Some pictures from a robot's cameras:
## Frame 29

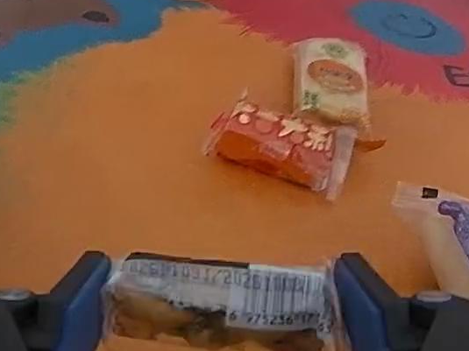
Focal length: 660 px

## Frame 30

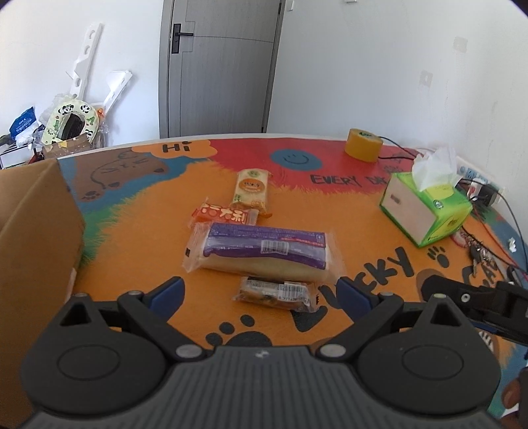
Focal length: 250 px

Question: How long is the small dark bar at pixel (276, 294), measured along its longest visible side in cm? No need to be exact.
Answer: 6 centimeters.

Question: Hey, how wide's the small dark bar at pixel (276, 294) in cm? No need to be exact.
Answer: 2 centimeters.

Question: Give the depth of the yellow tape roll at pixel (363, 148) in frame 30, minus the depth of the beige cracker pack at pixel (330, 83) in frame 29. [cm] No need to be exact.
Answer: 13 centimeters.

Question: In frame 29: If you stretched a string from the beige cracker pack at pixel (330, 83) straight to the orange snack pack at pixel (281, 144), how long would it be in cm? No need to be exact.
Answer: 6 centimeters.

